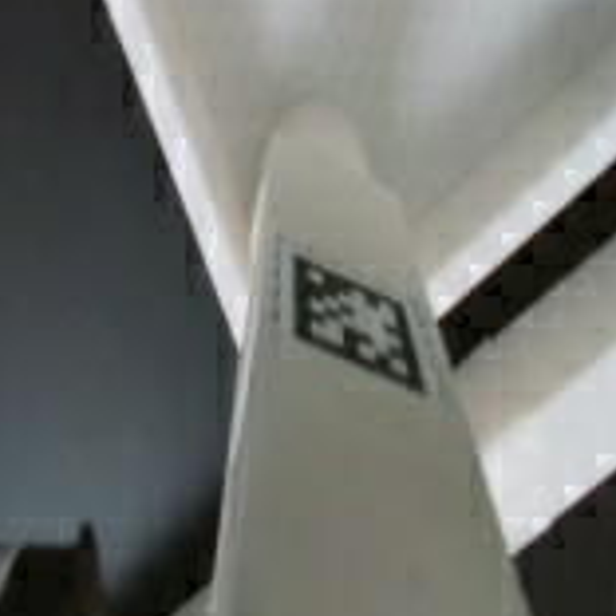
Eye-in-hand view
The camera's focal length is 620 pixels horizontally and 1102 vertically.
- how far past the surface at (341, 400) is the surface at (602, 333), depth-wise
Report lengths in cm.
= 8.8
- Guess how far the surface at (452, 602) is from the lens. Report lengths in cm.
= 6.3
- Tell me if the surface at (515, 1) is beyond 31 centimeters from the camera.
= No.
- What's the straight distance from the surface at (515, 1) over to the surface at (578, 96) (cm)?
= 2.2
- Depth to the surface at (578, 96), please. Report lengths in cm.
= 16.8
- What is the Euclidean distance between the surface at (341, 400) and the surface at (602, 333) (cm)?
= 11.6
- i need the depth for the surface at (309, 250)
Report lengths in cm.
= 10.8
